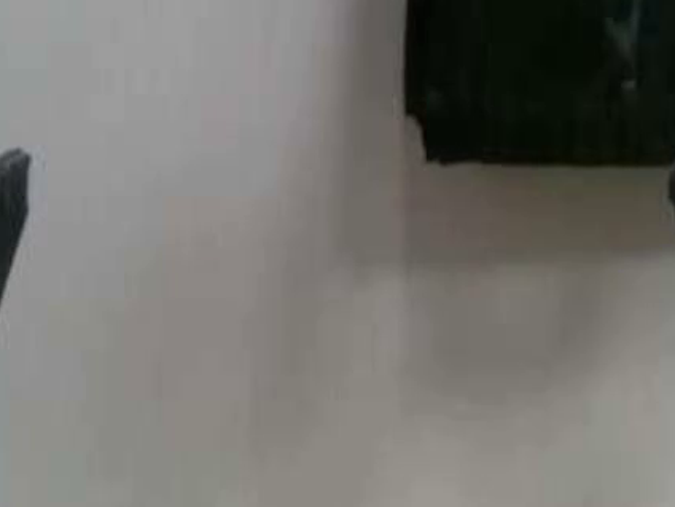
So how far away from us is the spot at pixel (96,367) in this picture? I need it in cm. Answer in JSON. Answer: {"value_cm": 53.8}
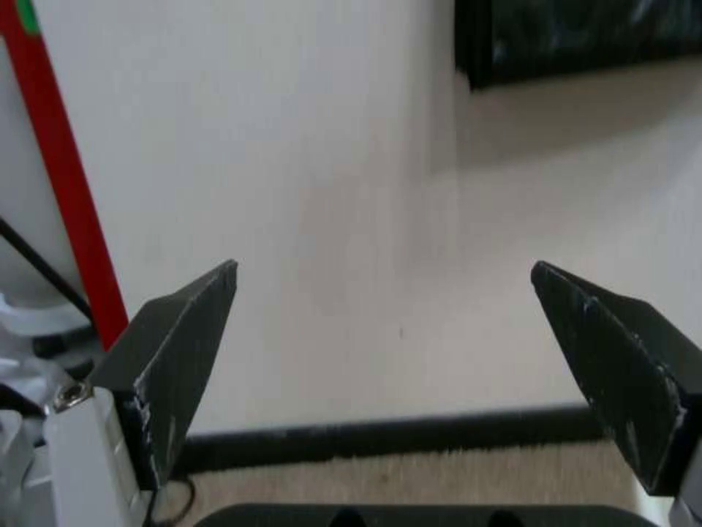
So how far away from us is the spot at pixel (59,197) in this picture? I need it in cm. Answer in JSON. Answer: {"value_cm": 56.4}
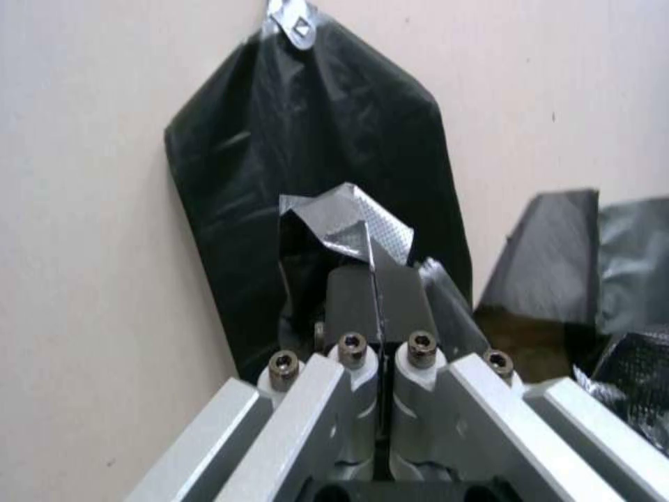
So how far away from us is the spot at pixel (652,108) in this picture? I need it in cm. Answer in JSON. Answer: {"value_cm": 68.1}
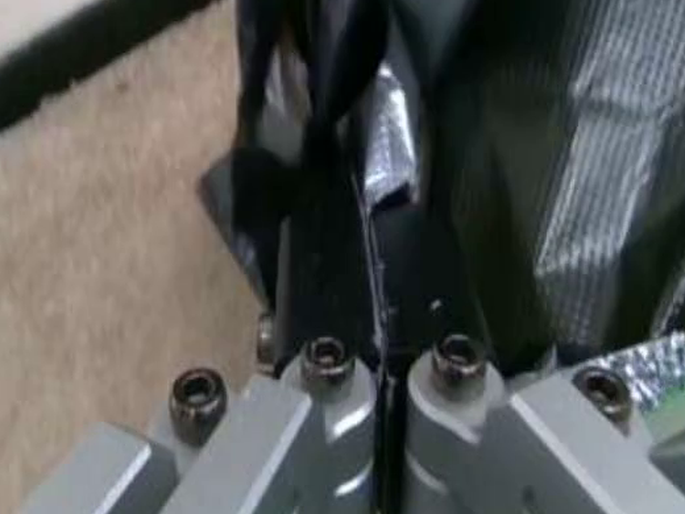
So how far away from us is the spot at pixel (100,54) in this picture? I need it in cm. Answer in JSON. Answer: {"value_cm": 56.2}
